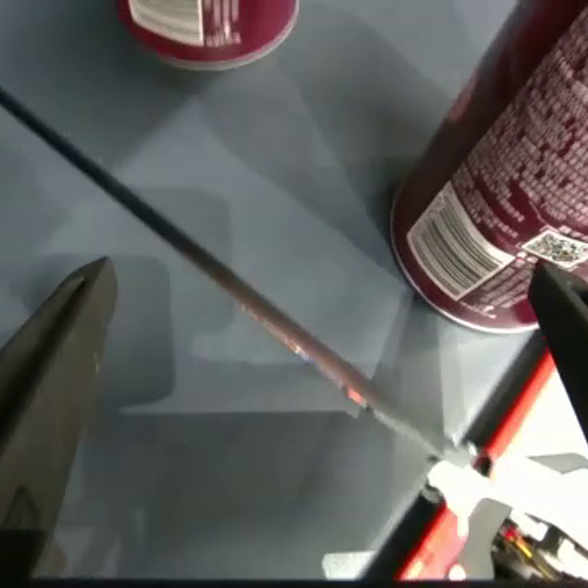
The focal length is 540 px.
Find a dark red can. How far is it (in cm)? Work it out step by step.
Location: (206, 33)
Endpoints: (134, 35), (286, 35)
Size in the image = 286 − 134 = 152 px
True size ≈ 5.0 cm
Depth = focal length × true size ÷ size in the image = 540 × 5.0 ÷ 152 = 17.8 cm
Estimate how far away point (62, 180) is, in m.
0.17
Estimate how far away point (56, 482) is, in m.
0.09
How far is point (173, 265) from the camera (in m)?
0.16
